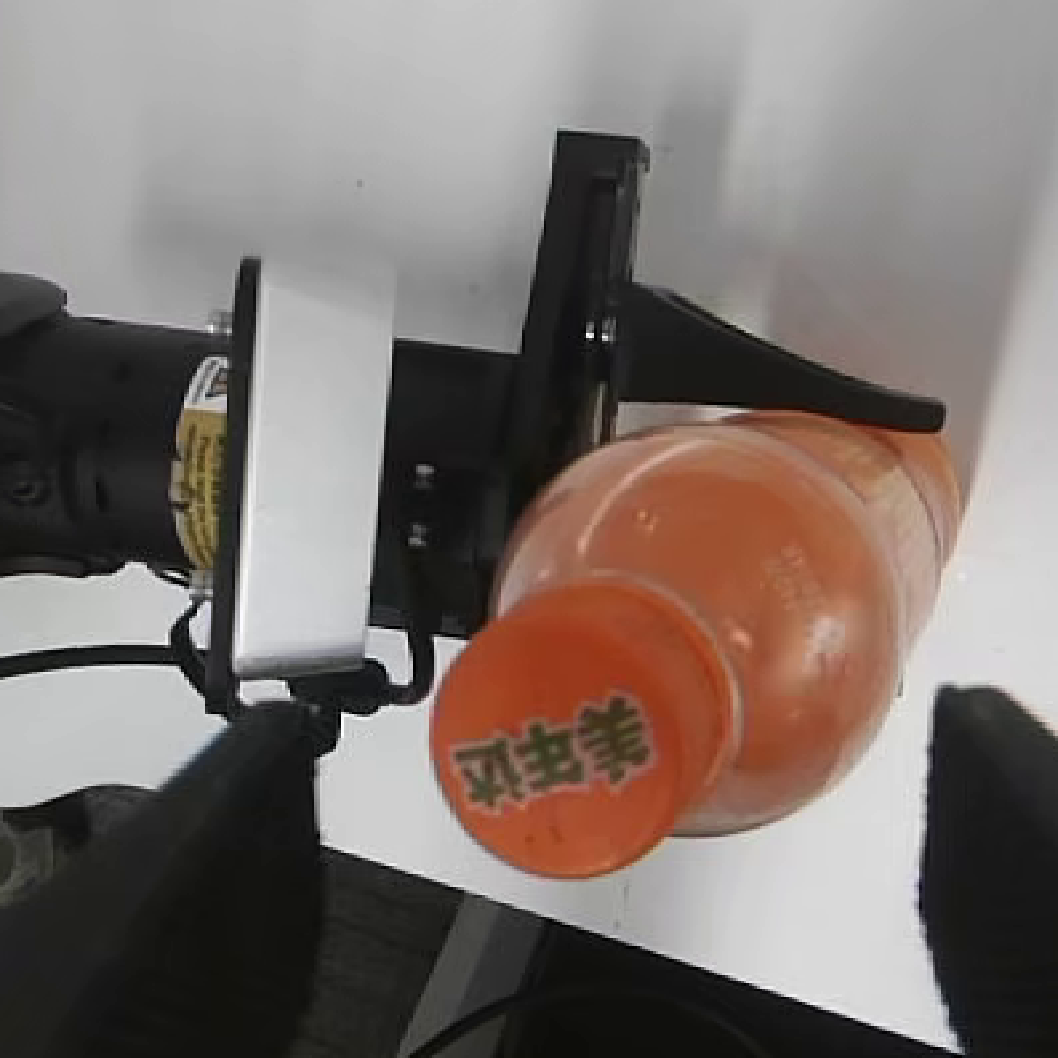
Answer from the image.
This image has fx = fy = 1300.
**What's the distance between the label at 201,427 and the orange cap at 587,715 (cm)?**
About 17.6 centimetres.

**Which is closer: the label at 201,427, the bottle at 718,592?**
The bottle is in front.

**Hey, how wide's the orange cap at 587,715 (cm)?**
It's about 3.3 centimetres across.

